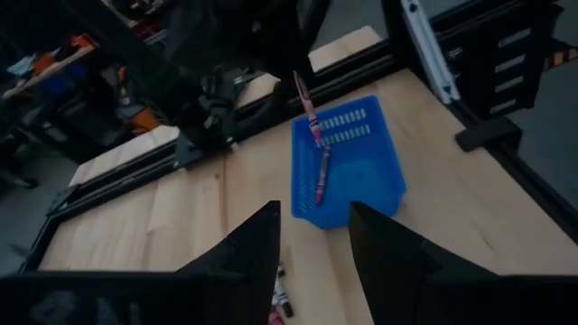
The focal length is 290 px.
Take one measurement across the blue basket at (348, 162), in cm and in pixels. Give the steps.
Real span ≈ 11.4 cm
Edges: (292, 175), (395, 152)
Span in pixels = √((395 - 292)² + (175 - 152)²) = 106 px
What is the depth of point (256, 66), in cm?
27.8
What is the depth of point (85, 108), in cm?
233.4
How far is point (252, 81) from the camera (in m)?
0.633
